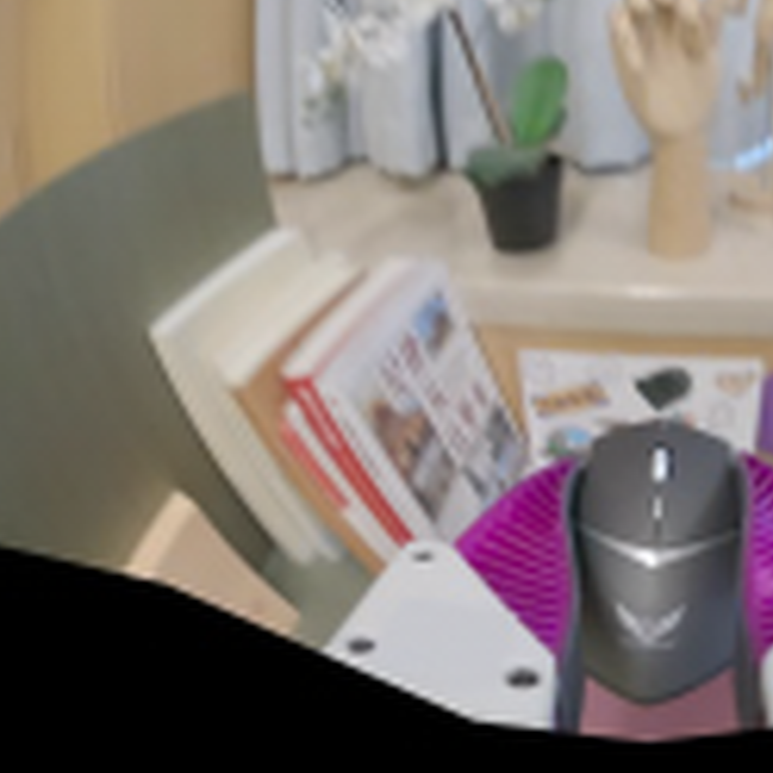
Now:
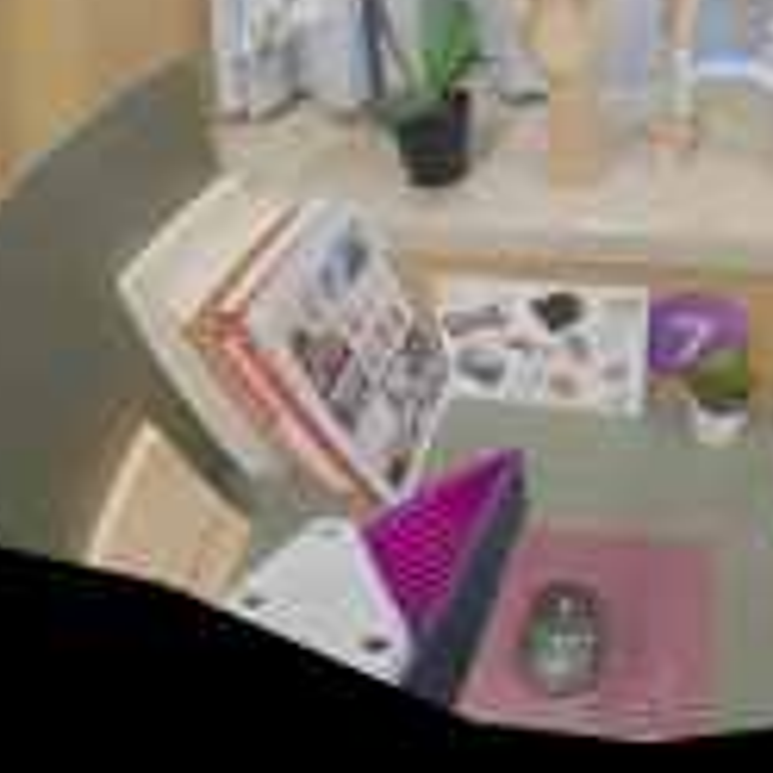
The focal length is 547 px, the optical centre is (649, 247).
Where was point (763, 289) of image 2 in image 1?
out of view
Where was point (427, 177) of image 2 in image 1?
[516, 243]
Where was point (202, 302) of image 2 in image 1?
[257, 364]
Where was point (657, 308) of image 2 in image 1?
[771, 381]
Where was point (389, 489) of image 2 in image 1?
hidden
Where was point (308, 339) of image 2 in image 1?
[390, 413]
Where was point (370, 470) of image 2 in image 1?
hidden
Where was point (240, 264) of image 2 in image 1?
[303, 325]
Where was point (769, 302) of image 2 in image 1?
out of view
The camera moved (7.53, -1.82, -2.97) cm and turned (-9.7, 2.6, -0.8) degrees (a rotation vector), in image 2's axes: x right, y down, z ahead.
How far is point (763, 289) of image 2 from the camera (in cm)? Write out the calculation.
In image 1: out of view, so can't triangulate
Depth by eye ≈ 49.1 cm
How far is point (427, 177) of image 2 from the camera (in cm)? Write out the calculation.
In image 1: (516, 243)
Lens distortion: too large to triangulate
Depth by eye ≈ 50.1 cm
